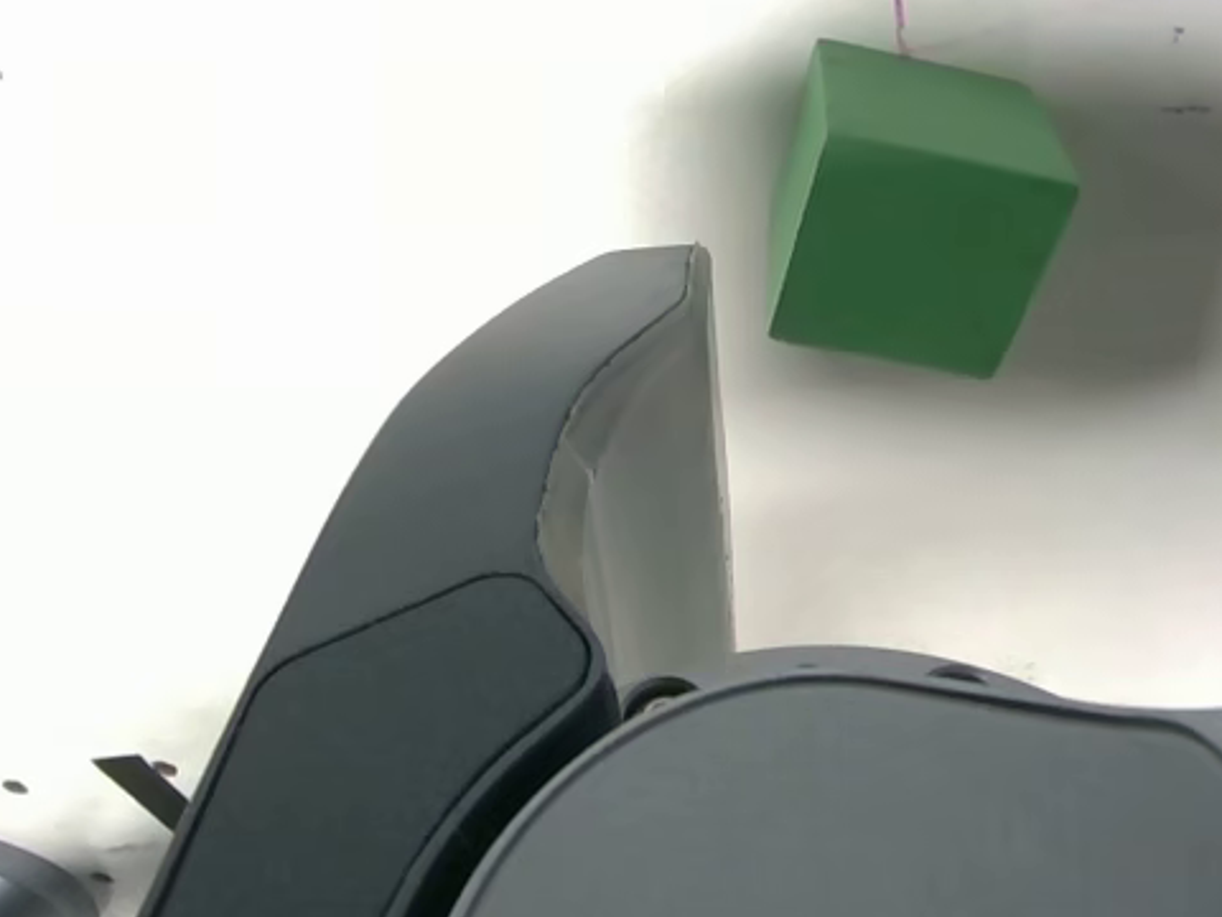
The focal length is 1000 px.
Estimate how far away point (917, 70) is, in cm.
17.3
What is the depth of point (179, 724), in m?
0.324
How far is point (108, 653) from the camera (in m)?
0.302
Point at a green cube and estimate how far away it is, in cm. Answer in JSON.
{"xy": [915, 205], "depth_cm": 15.2}
